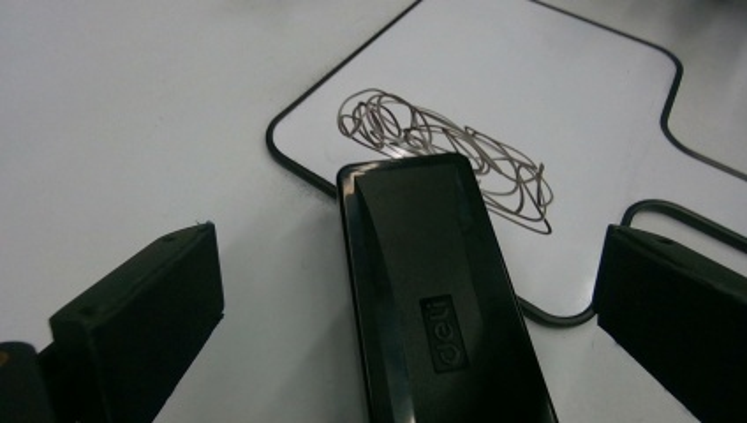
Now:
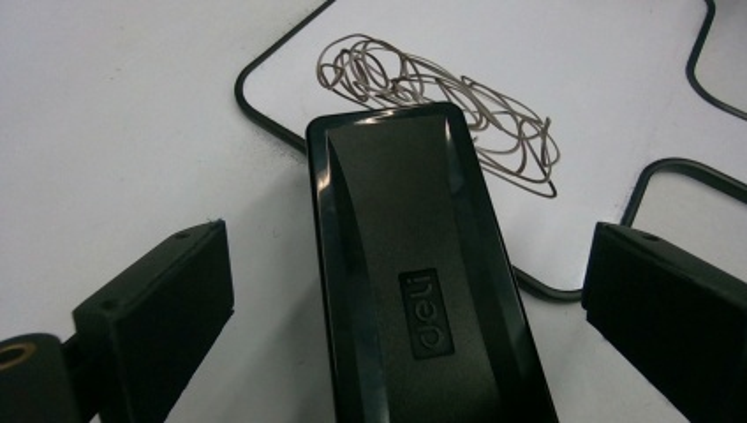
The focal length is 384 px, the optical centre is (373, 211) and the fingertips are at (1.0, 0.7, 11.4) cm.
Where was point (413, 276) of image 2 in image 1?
[432, 301]
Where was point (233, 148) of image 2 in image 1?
[264, 188]
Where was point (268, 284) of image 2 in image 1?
[299, 310]
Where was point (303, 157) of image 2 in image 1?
[329, 198]
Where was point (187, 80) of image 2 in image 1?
[222, 127]
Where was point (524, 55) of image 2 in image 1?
[519, 108]
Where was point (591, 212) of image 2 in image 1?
[582, 247]
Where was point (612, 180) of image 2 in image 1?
[600, 219]
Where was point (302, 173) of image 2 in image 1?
[327, 212]
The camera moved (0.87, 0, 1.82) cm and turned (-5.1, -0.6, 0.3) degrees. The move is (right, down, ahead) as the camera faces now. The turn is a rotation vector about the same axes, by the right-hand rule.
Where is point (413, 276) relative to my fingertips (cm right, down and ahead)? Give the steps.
Same point in image 1: (432, 301)
Lens distortion: small
With the camera's turn undone = (432, 301) rotated by (5.1, 0.6, -0.3) degrees = (435, 265)
Disparity in x = 435 - 413 = 22 px
Pixels from centre = 435 - 373 = 62 px
Depth = (focal length * move right - pixels from centre * move ahead) / disparity = (384 * 0.87 - 62 * 1.82) / 22 = (334.08 - 112.84) / 22 = 221.24 / 22 = 10.1 cm
Right of the camera = (x - centre x) * depth / focal length = (413 - 373) * 10.1 / 384 = 1.1 cm
Down from the camera = (y - centre y) * depth / focal length = (276 - 211) * 10.1 / 384 = 1.7 cm
From the fingertips = (right, down, depth) - fingertips = (1.1, 1.7, 10.1) - (1.0, 0.7, 11.4) = (0.1, 1.0, -1.3) cm
Between the fingers? yes
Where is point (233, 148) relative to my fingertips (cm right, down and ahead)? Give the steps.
Same point in image 1: (264, 188)
Lens distortion: small
With the camera's turn undone = (264, 188) rotated by (5.1, 0.6, -0.3) degrees = (267, 154)
Disparity in x = 267 - 233 = 34 px
Pixels from centre = 267 - 373 = -106 px
Depth = (focal length * move right - pixels from centre * move ahead) / disparity = (384 * 0.87 - (-106) * 1.82) / 34 = (334.08 - (-192.92)) / 34 = 527 / 34 = 15.5 cm
Right of the camera = (x - centre x) * depth / focal length = (233 - 373) * 15.5 / 384 = -5.7 cm
Down from the camera = (y - centre y) * depth / focal length = (148 - 211) * 15.5 / 384 = -2.5 cm
From the fingertips = (right, down, depth) - fingertips = (-5.7, -2.5, 15.5) - (1.0, 0.7, 11.4) = (-6.7, -3.2, 4.1) cm
Between the fingers? no
